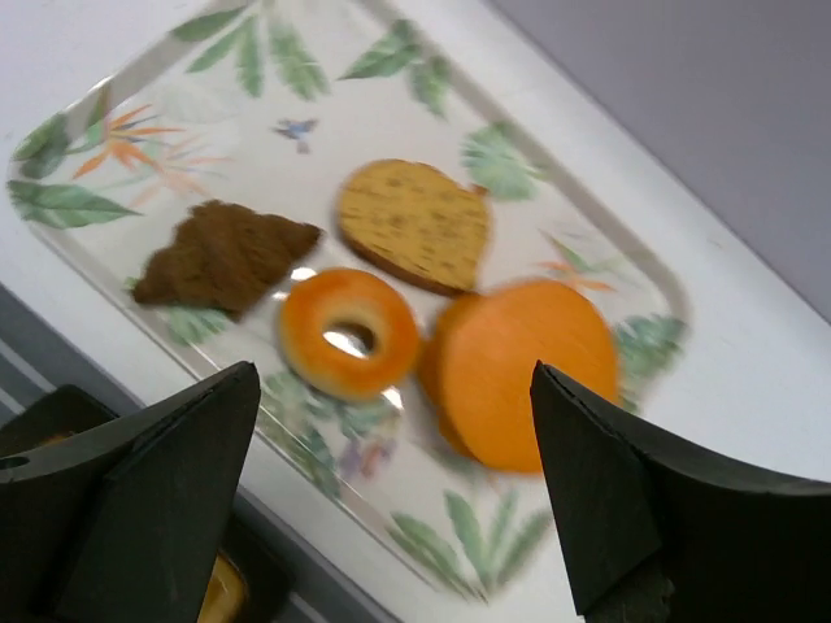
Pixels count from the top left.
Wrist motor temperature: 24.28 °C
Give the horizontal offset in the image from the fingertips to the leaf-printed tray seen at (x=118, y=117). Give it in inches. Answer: Left by 8.1 inches.
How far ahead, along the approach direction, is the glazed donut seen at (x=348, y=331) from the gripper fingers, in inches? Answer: Around 5.0 inches.
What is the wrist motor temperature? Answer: 24.28 °C
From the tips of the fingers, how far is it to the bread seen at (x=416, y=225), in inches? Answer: Around 9.0 inches.
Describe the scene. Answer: A pale tray printed with leaves and flowers sits on a white surface, holding four bread-like items: a dark brown croissant shape, a golden ring, a speckled slice and a thick orange-topped piece. Two black gripper fingers reach in from the bottom of the view. Part of a dark container is visible at the lower left.
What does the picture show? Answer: A robot gripper over a leaf-patterned tray holding several bread-like items.
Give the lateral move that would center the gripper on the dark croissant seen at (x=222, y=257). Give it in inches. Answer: Left by 4.4 inches.
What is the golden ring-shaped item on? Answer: It is on the leaf-printed tray.
